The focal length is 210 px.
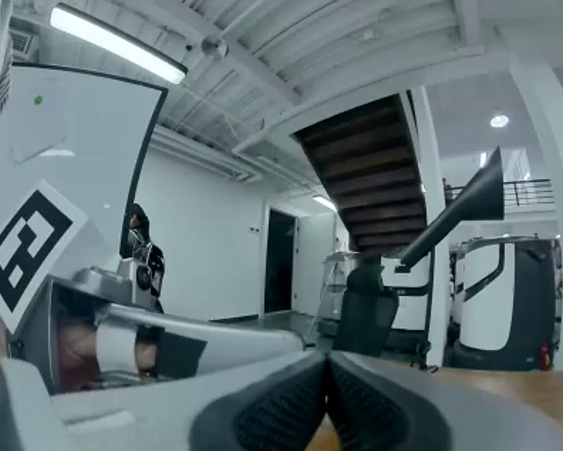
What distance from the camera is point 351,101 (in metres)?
1.77

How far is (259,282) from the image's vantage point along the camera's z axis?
3699 mm

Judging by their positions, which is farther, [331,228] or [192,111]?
[331,228]

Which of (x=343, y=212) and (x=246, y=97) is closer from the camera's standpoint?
(x=246, y=97)

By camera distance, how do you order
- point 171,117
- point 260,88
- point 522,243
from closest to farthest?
point 522,243, point 260,88, point 171,117

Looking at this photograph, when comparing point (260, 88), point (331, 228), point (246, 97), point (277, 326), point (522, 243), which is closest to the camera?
point (522, 243)

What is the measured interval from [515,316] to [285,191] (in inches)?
151.54

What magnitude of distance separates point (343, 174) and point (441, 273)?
1787mm

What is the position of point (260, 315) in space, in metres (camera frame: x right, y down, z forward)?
(-0.400, 1.558, 3.622)

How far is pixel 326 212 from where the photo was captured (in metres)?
4.00

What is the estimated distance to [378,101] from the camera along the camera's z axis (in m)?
1.89

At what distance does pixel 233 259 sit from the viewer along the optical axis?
3.43 metres

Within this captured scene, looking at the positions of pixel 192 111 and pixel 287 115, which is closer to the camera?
pixel 287 115

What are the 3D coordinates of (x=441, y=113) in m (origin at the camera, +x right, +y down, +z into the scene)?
(3.532, -2.733, 3.826)

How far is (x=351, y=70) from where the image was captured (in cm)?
166.0

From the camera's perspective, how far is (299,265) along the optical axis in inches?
167.55

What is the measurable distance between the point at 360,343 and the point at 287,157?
2813 mm

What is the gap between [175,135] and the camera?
267.7cm

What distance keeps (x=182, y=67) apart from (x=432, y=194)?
2073 mm

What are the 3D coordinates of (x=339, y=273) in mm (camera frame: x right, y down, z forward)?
(671, 573, 2425)

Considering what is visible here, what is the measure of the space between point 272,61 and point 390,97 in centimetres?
117.1

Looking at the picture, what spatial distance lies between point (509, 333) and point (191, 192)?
3786mm

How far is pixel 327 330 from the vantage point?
243.4cm
